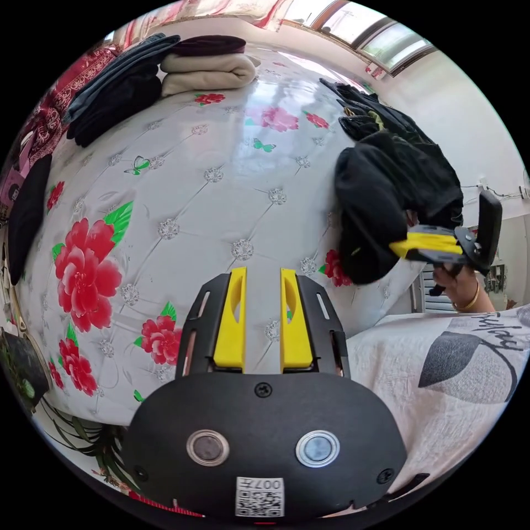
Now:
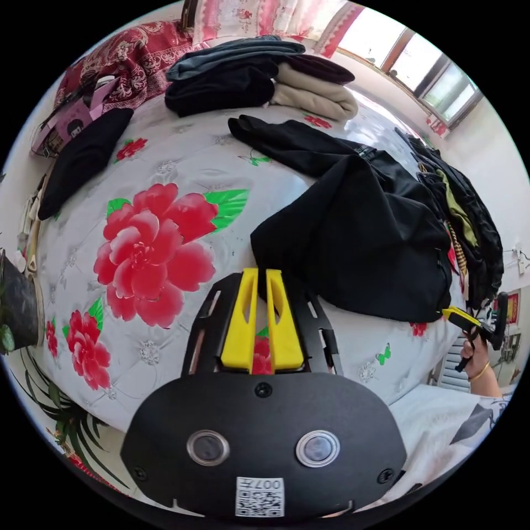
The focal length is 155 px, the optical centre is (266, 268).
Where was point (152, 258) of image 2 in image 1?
[86, 281]
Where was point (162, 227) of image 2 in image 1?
[85, 256]
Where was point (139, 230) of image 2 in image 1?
[74, 264]
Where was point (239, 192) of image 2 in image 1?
[126, 206]
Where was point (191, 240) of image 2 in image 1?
[103, 258]
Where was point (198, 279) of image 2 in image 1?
[114, 285]
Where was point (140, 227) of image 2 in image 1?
[74, 261]
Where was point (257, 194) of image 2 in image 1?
[138, 201]
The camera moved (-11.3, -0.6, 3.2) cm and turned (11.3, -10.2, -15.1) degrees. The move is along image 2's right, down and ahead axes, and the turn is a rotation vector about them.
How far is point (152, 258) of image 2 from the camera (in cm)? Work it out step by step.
In image 1: (86, 281)
Lens distortion: too large to triangulate
Depth by eye: about 14.5 cm
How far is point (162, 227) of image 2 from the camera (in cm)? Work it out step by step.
In image 1: (85, 256)
Lens distortion: too large to triangulate
Depth by eye: about 15.4 cm
